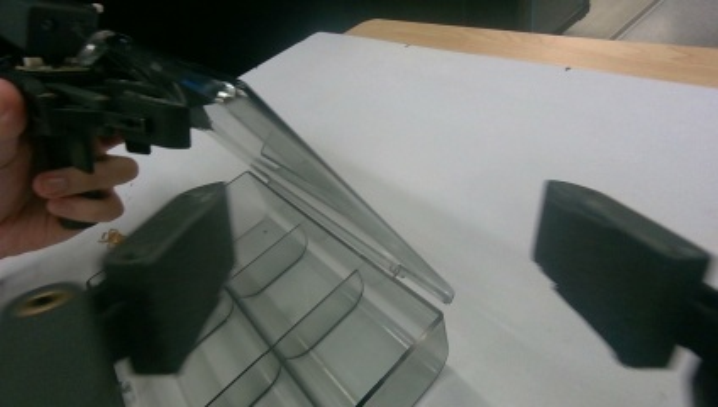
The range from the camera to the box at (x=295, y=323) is 21.6 cm.
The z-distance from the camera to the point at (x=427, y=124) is 32.9 cm.
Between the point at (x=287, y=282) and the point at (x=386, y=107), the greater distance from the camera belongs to the point at (x=386, y=107).
